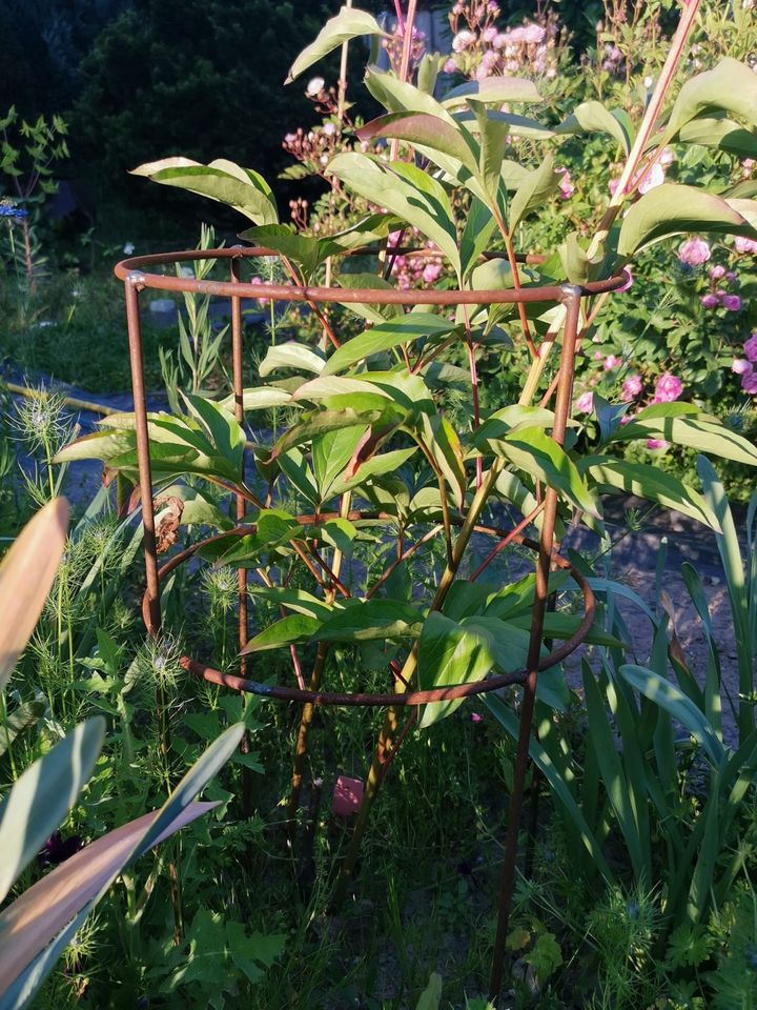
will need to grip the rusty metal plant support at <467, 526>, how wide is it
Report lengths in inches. 20.7 in.
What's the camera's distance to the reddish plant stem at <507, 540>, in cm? 131.1 cm.
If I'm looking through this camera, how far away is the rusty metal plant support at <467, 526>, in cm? 127.8 cm.
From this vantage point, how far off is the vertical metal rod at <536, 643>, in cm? 121.9 cm.
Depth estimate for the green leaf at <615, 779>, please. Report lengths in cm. 143.4 cm.
